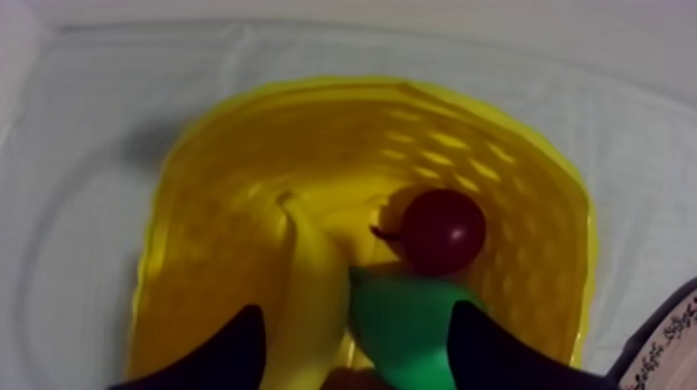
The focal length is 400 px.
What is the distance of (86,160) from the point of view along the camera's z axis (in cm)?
29.2

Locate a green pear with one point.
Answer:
[405,327]

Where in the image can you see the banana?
(311, 296)

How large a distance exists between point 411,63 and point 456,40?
0.05 metres

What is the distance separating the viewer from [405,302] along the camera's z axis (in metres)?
0.21

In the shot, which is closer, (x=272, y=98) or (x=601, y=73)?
(x=272, y=98)

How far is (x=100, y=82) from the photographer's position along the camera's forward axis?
30.4cm

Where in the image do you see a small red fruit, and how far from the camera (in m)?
(444,230), 0.229 m

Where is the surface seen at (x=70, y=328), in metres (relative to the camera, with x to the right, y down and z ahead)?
(-0.236, 0.110, 0.267)

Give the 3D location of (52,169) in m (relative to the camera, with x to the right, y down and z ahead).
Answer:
(-0.268, -0.027, 0.291)

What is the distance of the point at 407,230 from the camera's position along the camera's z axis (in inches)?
9.36

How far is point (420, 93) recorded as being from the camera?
0.598 feet

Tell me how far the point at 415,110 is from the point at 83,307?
29.5 centimetres

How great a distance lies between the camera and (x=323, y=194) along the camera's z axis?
0.26m

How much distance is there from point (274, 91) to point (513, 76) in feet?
0.70

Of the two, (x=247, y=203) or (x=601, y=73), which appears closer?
(x=247, y=203)

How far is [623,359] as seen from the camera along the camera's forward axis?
0.826ft

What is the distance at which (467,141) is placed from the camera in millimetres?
205

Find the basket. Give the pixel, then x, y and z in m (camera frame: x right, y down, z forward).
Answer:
[207,207], at (-0.071, 0.004, 0.195)

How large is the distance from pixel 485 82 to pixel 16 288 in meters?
0.46
